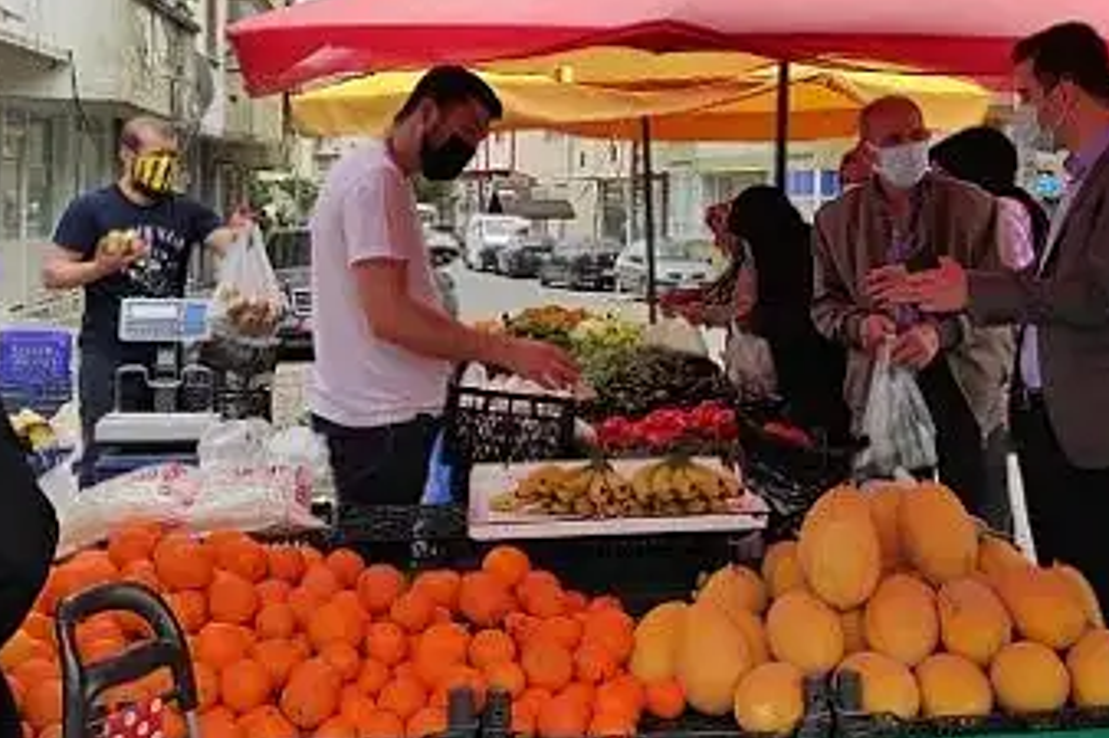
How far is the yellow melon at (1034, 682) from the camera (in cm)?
303.1
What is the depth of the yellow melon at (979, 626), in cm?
311.9
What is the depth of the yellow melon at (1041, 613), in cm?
320.1
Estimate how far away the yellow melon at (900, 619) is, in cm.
312.5
